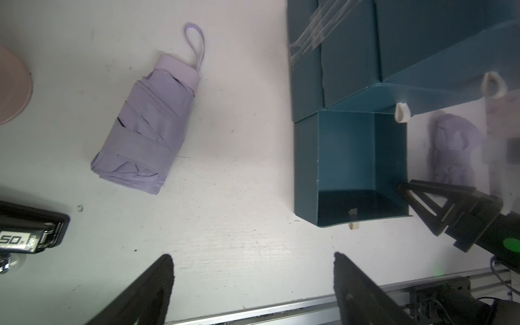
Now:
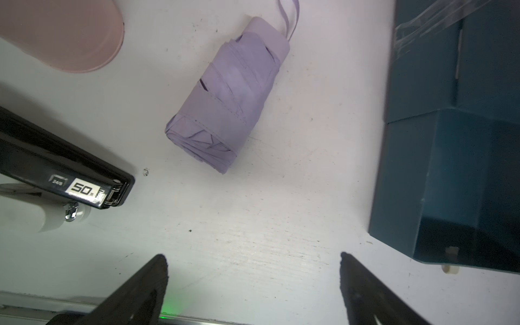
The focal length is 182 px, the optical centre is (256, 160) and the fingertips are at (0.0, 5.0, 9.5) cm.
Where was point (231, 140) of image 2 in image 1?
[157, 165]
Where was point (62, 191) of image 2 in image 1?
out of view
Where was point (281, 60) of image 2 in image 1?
[194, 87]
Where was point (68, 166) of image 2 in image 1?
out of view
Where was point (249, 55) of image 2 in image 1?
[160, 89]
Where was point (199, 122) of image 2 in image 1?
[122, 155]
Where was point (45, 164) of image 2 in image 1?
out of view
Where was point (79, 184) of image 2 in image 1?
[6, 236]
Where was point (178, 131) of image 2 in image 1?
[103, 167]
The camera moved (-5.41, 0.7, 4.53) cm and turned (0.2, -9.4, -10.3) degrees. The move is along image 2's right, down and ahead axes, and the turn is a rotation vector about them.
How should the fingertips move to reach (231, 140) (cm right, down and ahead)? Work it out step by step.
In image 1: (157, 165)
Lens distortion: small
With the camera's turn undone = (157, 165) rotated by (-0.2, 9.4, 10.3) degrees = (193, 151)
Parallax in x = 193 − 231 = -38 px
Pixels from centre = 193 − 256 = -63 px
Depth = (focal length × move right − pixels from centre × move ahead) / parallax = (182 × (-5.41) − (-63) × 4.53) / (-38) = (-984.62 − (-285.39)) / (-38) = -699.23 / (-38) = 18.4 cm
Right of the camera = (x − centre x) × depth / focal length = (231 − 256) × 18.4 / 182 = -2.5 cm
Down from the camera = (y − centre y) × depth / focal length = (140 − 160) × 18.4 / 182 = -2.0 cm
From the fingertips = (right, down, depth) − fingertips = (-2.5, -2.0, 18.4) − (0.0, 5.0, 9.5) = (-2.5, -7.0, 8.9) cm
Between the fingers? no
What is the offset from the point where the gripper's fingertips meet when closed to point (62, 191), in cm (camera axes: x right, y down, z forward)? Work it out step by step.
In image 1: out of view, so can't triangulate
Estimated depth ≈ 15.0 cm
Right of the camera ≈ -16.0 cm
Down from the camera ≈ 2.4 cm
From the fingertips = (right, down, depth) − fingertips = (-16.0, 2.4, 15.0) − (0.0, 5.0, 9.5) = (-16.0, -2.6, 5.5) cm
Between the fingers? no
